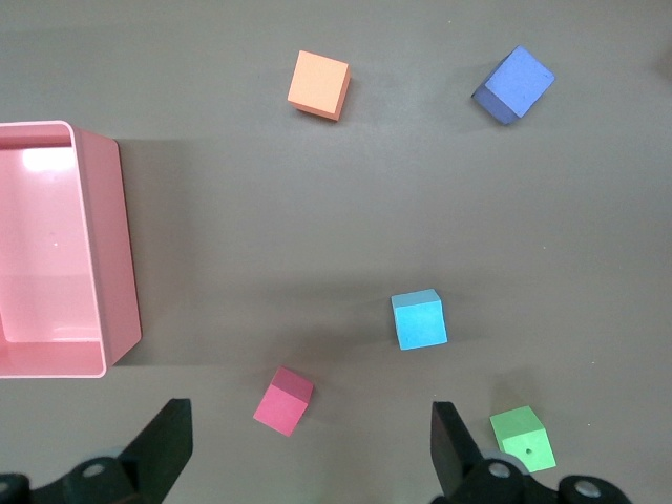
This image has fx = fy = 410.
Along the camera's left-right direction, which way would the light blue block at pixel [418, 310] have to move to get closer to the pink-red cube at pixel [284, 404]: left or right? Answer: left
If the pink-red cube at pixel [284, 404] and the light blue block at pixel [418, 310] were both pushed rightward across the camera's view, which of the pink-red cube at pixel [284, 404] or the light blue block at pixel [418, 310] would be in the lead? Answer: the light blue block
